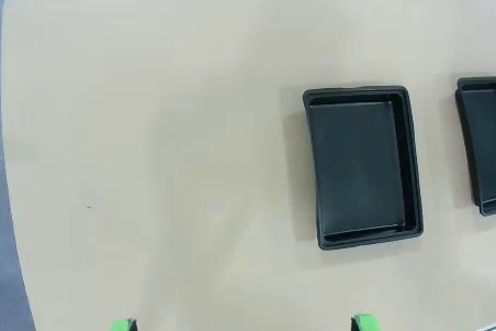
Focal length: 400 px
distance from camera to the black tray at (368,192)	488 mm
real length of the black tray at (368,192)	187 mm
